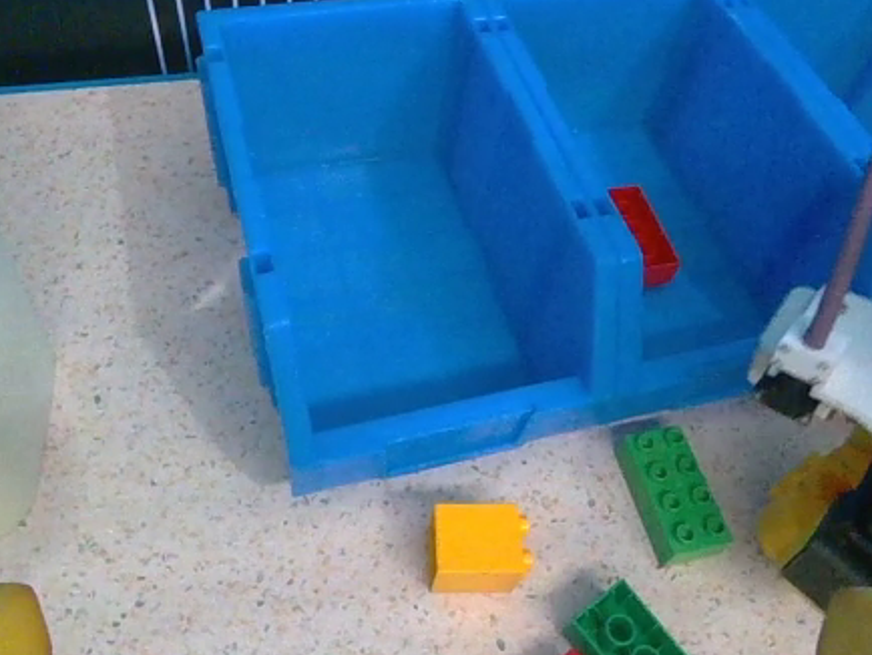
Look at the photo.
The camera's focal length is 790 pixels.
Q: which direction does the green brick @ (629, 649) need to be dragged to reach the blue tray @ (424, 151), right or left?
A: left
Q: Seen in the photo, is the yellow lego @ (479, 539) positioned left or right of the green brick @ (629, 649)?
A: left
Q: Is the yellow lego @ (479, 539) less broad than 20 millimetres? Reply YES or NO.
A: NO
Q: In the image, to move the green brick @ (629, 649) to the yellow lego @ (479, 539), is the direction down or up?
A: up
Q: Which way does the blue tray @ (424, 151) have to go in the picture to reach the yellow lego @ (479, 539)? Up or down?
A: down
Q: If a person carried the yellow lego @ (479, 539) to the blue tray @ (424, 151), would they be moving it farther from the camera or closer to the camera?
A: farther
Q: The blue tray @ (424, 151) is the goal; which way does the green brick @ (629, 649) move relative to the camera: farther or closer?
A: farther
